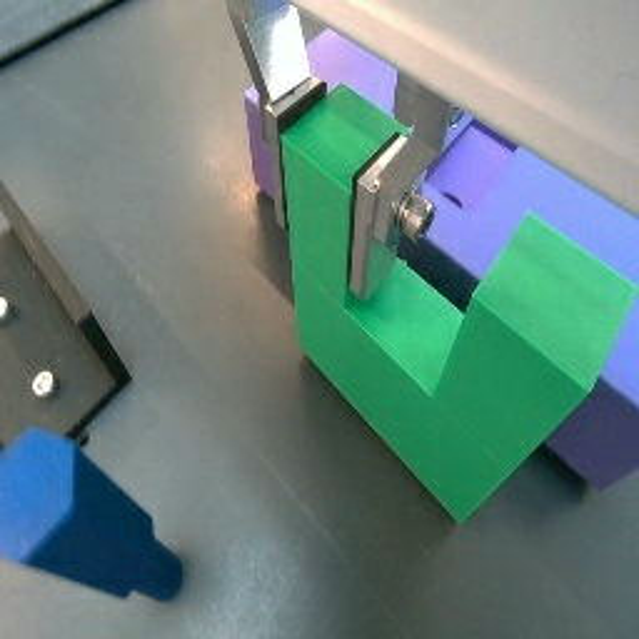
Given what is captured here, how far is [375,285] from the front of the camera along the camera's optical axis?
0.14 metres

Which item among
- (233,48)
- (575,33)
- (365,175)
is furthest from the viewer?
(233,48)

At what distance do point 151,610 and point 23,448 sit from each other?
0.10 m

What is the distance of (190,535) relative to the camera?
173 millimetres

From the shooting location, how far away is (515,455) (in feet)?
0.39

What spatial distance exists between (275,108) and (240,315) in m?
0.11

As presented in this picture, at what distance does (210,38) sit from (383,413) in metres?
0.30

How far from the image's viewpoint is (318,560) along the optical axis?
0.554 ft

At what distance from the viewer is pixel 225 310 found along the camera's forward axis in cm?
22.3

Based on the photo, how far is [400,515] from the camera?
17.7 cm

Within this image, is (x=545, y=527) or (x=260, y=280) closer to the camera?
(x=545, y=527)

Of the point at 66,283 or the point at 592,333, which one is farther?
the point at 66,283

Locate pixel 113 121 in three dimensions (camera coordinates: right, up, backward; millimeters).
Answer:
(-151, 113, -294)

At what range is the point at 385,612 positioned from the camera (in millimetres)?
161

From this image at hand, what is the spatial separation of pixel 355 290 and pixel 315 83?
5.5cm

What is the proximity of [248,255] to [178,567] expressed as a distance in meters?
0.13

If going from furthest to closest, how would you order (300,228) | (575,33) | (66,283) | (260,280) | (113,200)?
(113,200) > (260,280) > (66,283) > (300,228) > (575,33)

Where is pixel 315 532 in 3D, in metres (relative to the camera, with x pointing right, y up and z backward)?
(0.002, -0.072, -0.174)

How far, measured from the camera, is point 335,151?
0.12m

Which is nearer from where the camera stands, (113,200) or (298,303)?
(298,303)

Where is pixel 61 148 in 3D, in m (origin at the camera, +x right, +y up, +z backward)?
(-0.183, 0.093, -0.281)

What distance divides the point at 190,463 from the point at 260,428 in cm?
3.5

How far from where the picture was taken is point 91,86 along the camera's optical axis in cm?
31.3
